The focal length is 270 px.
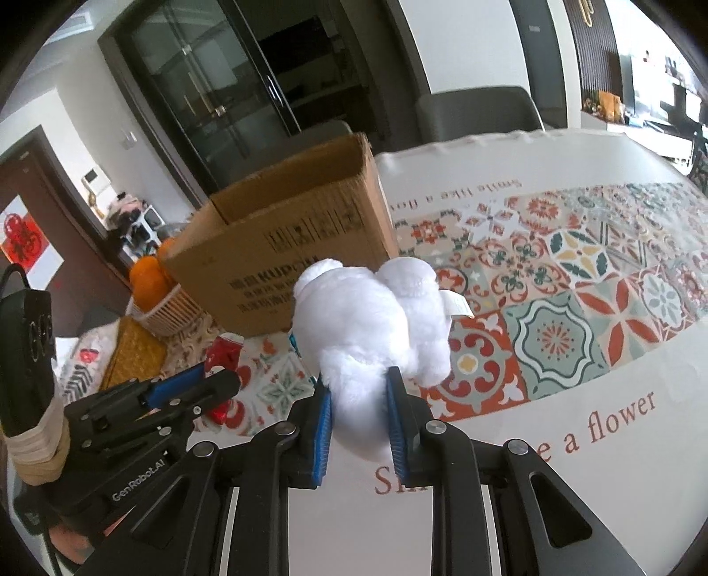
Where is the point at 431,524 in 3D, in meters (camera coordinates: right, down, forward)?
(0.056, 0.167, 0.153)

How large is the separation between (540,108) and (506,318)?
3713mm

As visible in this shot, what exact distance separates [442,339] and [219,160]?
1.787 meters

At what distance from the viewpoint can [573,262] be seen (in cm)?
24.4

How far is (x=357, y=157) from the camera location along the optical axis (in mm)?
293

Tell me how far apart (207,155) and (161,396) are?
1753 mm

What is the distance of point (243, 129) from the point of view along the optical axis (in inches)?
48.60

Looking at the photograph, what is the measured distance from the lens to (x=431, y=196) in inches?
16.10

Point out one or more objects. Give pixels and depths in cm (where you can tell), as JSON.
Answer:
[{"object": "white plush toy", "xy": [376, 310]}, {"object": "box", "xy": [292, 248], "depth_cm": 22.5}, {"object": "patterned tablecloth", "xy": [575, 310], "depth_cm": 21.2}]

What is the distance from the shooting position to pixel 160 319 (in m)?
0.373

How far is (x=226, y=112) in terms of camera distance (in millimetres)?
1134

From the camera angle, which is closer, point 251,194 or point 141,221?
point 251,194

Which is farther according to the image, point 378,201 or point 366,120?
point 366,120

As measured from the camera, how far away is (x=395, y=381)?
0.102 m

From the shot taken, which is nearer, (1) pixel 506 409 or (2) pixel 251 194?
(1) pixel 506 409

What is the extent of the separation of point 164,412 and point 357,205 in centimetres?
18.4

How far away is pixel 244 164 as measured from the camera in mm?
623

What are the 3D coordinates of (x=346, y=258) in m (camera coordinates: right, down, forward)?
(-0.010, -0.040, 0.234)
